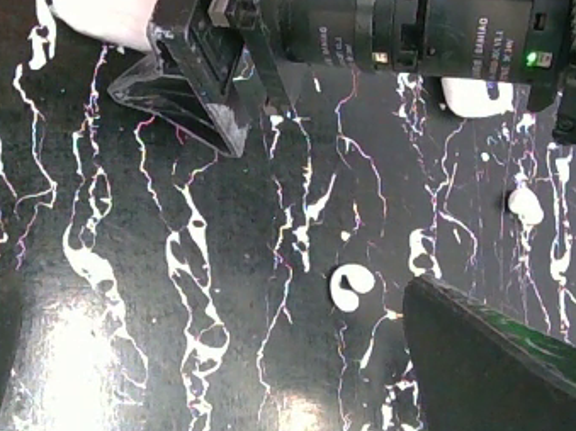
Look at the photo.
the spot at (564, 389) distance from lens: 9 cm.
measured depth of the spot at (216, 416): 35 cm.
Euclidean distance the spot at (321, 418) to the spot at (403, 61): 22 cm.
the spot at (36, 347) distance to camera: 31 cm.
depth to the spot at (403, 61): 26 cm.
